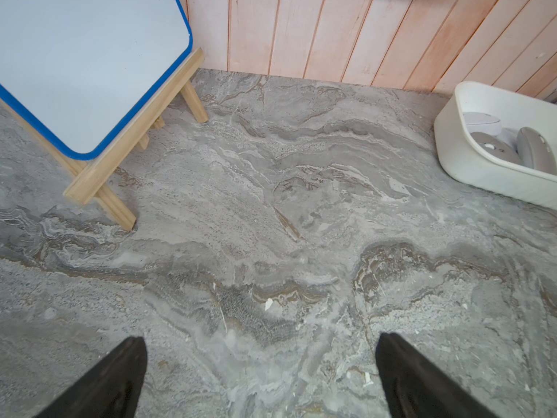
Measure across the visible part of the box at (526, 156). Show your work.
Actual size: about 16.2 cm
Opposite edges: (514, 198), (543, 100)
Size in pixels = sqrt((543 - 514)^2 + (198 - 100)^2) = 102 px
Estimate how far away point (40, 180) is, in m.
0.296
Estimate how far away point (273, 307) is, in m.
0.261
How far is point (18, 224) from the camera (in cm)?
27.0
